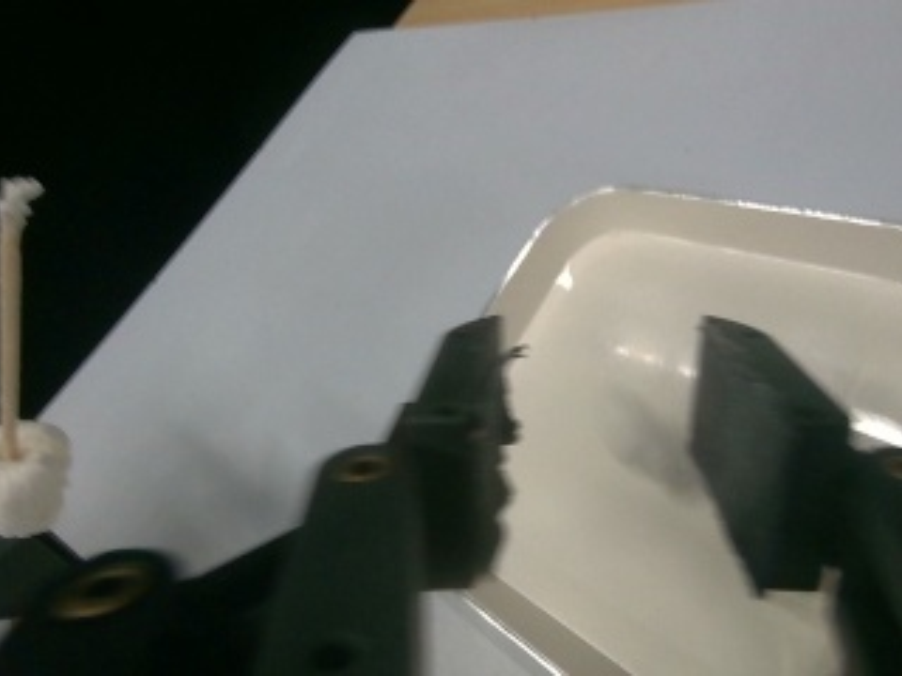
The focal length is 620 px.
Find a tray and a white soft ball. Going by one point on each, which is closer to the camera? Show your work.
Tray: pixel (618, 598), depth ≈ 17.3 cm
White soft ball: pixel (7, 494), depth ≈ 13.3 cm
Depths: 13.3 < 17.3
Closer: white soft ball
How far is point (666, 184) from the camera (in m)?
0.248
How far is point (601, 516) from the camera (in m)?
0.188
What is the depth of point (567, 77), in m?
0.320
